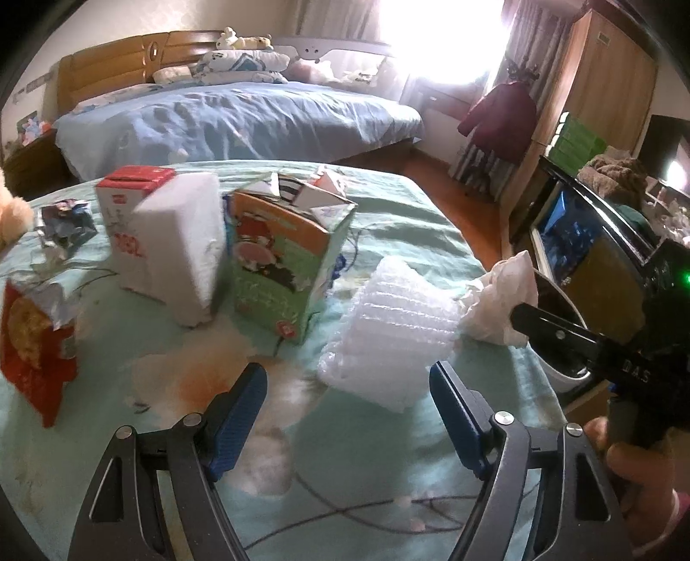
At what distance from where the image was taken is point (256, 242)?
0.138m

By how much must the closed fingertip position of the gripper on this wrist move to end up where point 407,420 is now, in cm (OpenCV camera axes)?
(3.8, 4.7, 3.4)

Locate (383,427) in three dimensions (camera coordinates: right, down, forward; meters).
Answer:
(0.021, 0.083, 0.159)

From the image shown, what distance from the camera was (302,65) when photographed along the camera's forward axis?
1456 millimetres

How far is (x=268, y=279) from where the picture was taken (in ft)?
0.500

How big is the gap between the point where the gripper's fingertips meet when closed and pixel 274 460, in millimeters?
72

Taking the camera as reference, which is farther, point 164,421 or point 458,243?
point 458,243

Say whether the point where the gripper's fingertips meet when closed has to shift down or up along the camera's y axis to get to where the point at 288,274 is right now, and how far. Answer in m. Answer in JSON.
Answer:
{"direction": "up", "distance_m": 0.047}

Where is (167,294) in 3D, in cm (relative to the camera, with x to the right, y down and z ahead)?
(-12.3, -0.2, 15.5)

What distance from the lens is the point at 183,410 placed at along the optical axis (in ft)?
0.425

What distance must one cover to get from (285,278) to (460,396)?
0.349 ft

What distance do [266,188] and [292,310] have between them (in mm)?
72

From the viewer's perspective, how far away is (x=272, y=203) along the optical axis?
122 mm

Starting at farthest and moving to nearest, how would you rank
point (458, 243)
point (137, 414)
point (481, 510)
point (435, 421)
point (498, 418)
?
point (458, 243), point (435, 421), point (137, 414), point (498, 418), point (481, 510)

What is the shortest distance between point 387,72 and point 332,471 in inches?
79.95

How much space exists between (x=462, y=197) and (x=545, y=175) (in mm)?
907

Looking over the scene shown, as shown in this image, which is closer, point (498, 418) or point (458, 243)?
point (498, 418)

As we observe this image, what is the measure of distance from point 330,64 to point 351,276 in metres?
2.195

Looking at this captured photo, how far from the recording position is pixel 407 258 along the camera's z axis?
0.930ft

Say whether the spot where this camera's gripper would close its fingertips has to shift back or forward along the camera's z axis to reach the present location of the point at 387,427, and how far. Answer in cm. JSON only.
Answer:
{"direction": "forward", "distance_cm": 2.9}

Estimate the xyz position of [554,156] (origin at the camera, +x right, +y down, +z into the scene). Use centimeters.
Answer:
(123.5, -85.2, 113.0)

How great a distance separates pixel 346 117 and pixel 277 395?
925mm

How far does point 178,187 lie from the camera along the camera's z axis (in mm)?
134

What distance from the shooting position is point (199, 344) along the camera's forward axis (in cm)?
16.3

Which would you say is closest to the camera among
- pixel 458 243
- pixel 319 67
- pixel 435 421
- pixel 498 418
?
pixel 498 418

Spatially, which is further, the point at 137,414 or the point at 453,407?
the point at 137,414

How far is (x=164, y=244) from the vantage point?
131 mm
